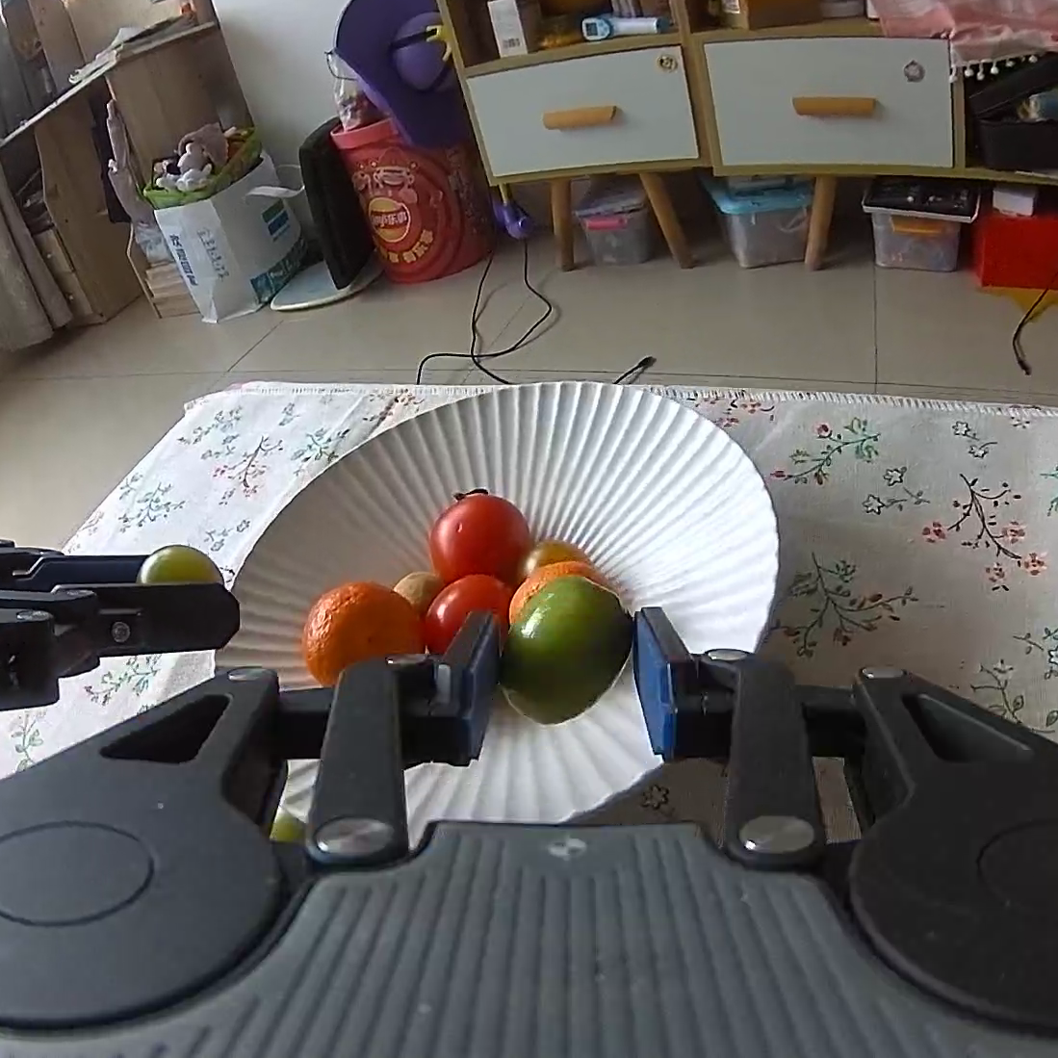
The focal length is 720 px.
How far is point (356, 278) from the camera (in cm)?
140.2
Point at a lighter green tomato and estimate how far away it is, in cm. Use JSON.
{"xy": [566, 650], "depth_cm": 13.3}
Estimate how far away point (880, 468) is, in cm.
28.6
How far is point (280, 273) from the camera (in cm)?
152.2
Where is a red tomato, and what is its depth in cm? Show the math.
Position in the image: (479, 539)
Opposite edges: (428, 536), (532, 540)
Span in the image = sqrt((532 - 428)**2 + (540 - 536)**2) = 104 px
Real span ~ 3.9 cm
Depth = focal length * real span / span in the image = 720 * 3.9 / 104 = 27.0 cm
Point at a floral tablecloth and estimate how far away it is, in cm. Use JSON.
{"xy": [1052, 558], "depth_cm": 22.9}
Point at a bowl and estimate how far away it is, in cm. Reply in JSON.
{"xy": [619, 424], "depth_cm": 29.1}
